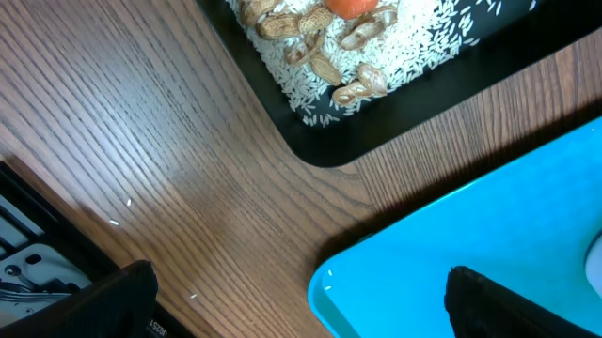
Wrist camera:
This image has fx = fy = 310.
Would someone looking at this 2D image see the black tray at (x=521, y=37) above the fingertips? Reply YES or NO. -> YES.
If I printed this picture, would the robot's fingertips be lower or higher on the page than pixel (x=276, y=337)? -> In the picture, the robot's fingertips appear higher than pixel (x=276, y=337).
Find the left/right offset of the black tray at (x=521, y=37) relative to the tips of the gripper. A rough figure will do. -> I'd say 12 centimetres to the right.
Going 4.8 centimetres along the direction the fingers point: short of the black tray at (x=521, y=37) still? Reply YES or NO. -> YES
